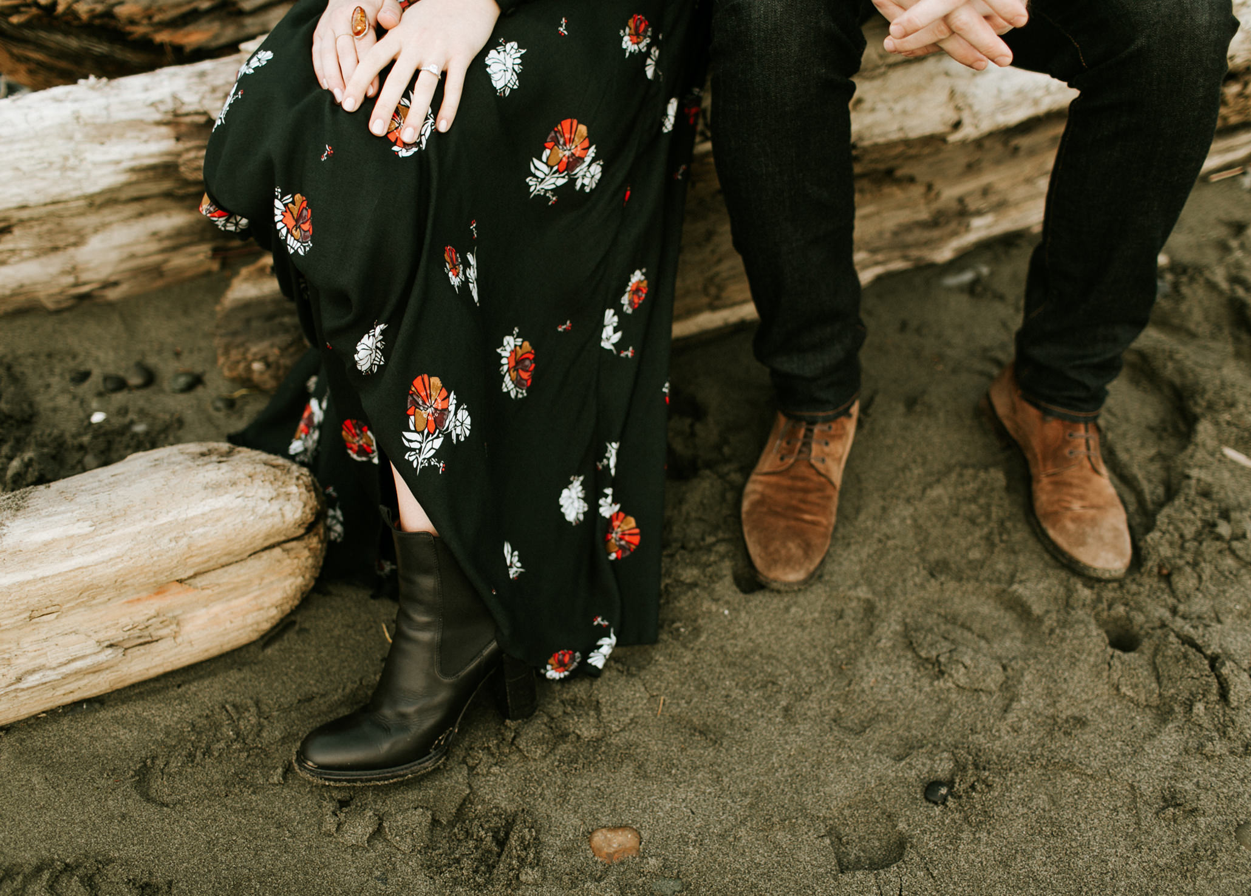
What's the end-to-end length of the boot sole located at (415, 765) in centimeters? Use a full sentence.
Based on the photo, the length of the boot sole located at (415, 765) is estimated at 22.2 cm.

Estimate how far from the lens the boot sole located at (415, 765) is. I need it in centimeters. Use a full sentence.
Along the camera's viewing axis, the boot sole located at (415, 765) is 92.4 cm out.

How wide is the brown suede chukka boot located at (1066, 485), for grasping purposes in centimeters? Use a full sentence.
Measured across, the brown suede chukka boot located at (1066, 485) comes to 9.4 cm.

